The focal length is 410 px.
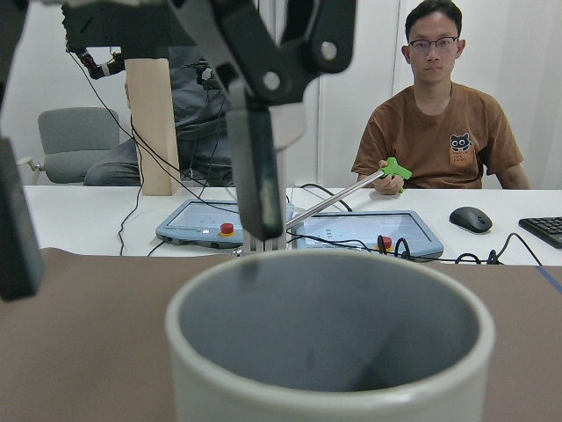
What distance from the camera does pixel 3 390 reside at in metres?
0.38

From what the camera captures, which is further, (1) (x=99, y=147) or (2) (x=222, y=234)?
(1) (x=99, y=147)

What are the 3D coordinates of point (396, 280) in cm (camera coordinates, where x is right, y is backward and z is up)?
(3.8, -13.6, -2.4)

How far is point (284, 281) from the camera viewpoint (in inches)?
5.68

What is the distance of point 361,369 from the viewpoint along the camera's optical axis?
14.7 centimetres

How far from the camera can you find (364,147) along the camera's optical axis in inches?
60.04

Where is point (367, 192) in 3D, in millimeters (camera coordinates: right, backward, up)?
(262, -1244, 51)

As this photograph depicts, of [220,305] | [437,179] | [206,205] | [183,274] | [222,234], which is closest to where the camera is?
[220,305]

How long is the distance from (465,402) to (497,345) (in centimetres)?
40.5

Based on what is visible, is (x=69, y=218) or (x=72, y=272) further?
(x=69, y=218)

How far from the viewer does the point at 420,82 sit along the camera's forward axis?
1.43 metres

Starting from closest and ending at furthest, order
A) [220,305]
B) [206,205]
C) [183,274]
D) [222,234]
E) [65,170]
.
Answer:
[220,305]
[183,274]
[222,234]
[206,205]
[65,170]

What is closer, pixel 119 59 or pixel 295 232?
pixel 295 232

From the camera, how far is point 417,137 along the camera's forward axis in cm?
144.7

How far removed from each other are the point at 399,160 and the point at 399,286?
4.604 ft

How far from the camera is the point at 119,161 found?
1.39 metres

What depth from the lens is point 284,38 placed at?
0.501ft

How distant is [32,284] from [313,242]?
0.74 m

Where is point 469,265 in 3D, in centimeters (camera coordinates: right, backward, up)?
(27.7, -60.1, -8.3)

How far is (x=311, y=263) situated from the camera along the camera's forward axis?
144mm

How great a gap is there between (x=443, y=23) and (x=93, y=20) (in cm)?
105.5

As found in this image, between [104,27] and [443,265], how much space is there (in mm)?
1035

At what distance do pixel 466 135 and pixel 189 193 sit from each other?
0.97m
